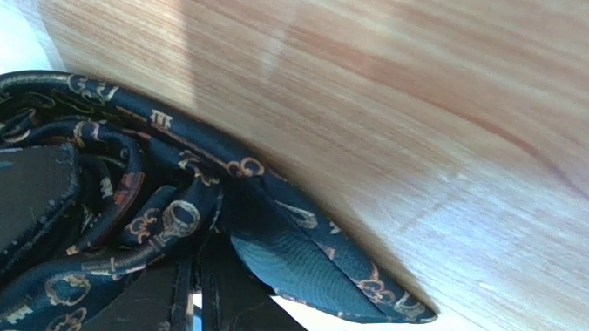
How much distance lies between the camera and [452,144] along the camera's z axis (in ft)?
0.25

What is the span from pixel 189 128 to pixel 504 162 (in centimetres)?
5.6

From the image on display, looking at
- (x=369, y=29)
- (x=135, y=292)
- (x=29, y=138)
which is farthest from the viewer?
(x=29, y=138)

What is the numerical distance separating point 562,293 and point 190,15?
0.07 meters

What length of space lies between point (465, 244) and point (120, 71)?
70mm

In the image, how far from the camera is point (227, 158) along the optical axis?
106 mm

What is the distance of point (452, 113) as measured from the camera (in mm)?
72

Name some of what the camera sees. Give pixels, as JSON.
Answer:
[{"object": "tie", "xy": [111, 229]}]

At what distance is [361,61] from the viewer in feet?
0.23

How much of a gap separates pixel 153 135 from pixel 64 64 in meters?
0.03

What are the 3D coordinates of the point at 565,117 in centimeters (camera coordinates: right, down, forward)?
(2.8, -0.5, 6.4)

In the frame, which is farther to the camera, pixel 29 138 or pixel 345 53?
pixel 29 138

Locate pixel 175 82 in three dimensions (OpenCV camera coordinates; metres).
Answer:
(-0.022, -0.015, 0.100)

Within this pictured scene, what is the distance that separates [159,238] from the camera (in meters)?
0.11

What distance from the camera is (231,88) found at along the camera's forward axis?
0.09 meters

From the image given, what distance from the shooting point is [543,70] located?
0.06 m

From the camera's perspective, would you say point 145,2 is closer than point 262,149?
Yes

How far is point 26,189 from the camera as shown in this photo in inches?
4.23
